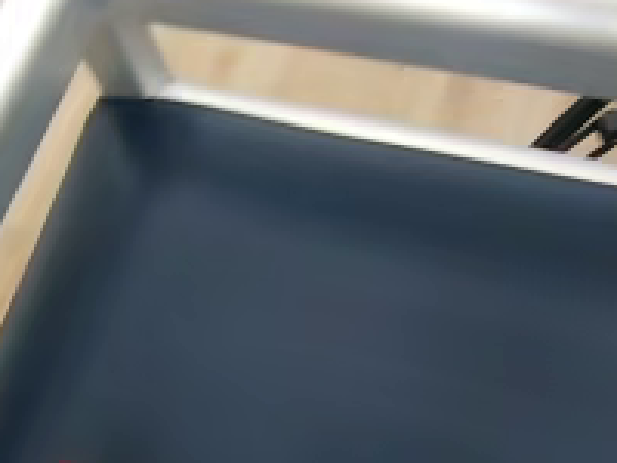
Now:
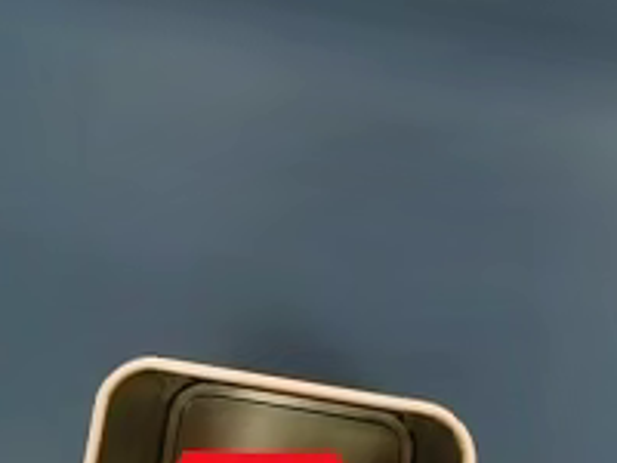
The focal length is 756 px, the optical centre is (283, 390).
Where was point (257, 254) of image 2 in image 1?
[469, 438]
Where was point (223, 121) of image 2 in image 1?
[449, 338]
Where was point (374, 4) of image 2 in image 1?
[570, 262]
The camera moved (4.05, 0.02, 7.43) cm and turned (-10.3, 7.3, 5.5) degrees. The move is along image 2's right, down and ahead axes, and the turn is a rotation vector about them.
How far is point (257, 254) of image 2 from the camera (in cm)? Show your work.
Match in image 1: (469, 438)
Lens distortion: small
With the camera's turn undone = (469, 438) rotated by (10.3, -7.3, -5.5) degrees = (367, 289)
Parallax in x = 367 - 257 = 110 px
Pixels from centre = 367 - 283 = 84 px
Depth = (focal length * move right - pixels from centre * move ahead) / parallax = (756 * 4.05 - 84 * 7.43) / 110 = (3061.8 - 624.12) / 110 = 2437.68 / 110 = 22.2 cm
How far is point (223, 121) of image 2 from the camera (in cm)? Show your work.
Match in image 1: (449, 338)
Lens distortion: small
With the camera's turn undone = (449, 338) rotated by (10.3, -7.3, -5.5) degrees = (341, 189)
Parallax in x = 341 - 223 = 118 px
Pixels from centre = 341 - 283 = 58 px
Depth = (focal length * move right - pixels from centre * move ahead) / parallax = (756 * 4.05 - 58 * 7.43) / 118 = (3061.8 - 430.94) / 118 = 2630.86 / 118 = 22.3 cm
